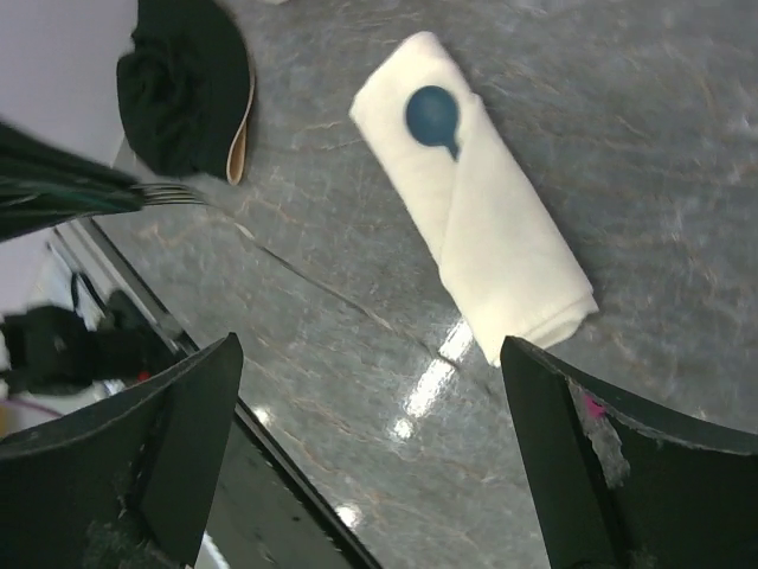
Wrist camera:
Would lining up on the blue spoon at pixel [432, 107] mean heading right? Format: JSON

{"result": true}

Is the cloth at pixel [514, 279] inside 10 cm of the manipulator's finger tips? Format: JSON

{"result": false}

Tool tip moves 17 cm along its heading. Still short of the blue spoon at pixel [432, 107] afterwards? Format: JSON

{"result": true}

